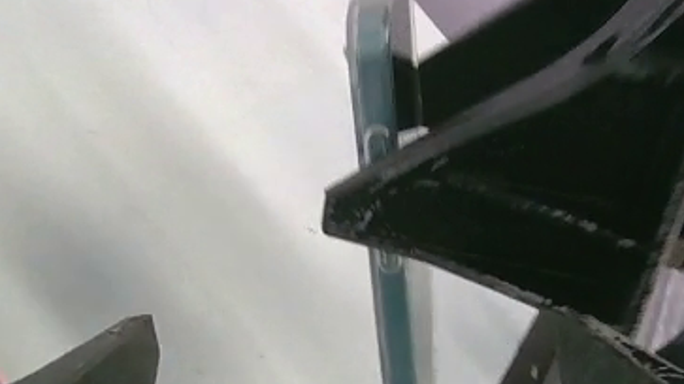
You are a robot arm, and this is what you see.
From the end effector fingertips to the phone near <381, 6> it is 8.3 centimeters.
